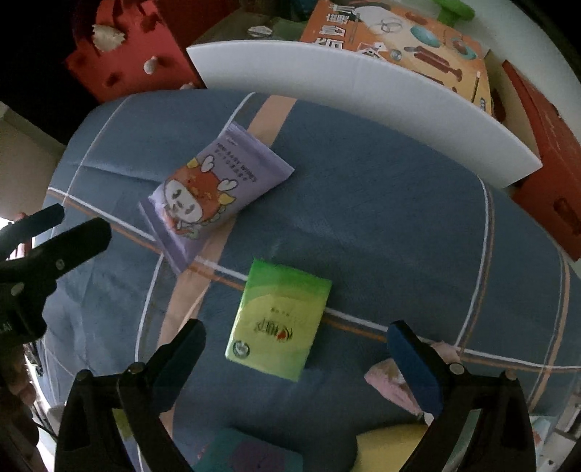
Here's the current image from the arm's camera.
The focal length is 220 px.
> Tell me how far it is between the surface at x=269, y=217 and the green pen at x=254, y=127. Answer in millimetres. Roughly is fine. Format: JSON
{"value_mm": null}
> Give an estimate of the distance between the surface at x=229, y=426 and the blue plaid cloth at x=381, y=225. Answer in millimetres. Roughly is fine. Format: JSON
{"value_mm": 191}
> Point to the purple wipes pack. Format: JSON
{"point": [214, 192]}
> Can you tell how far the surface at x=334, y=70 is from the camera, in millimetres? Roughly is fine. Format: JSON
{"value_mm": 144}
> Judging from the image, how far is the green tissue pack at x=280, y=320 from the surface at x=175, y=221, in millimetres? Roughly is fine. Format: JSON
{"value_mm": 86}
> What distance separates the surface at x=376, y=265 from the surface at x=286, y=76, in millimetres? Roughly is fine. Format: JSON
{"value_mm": 193}
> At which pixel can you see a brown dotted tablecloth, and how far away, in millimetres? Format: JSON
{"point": null, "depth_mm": null}
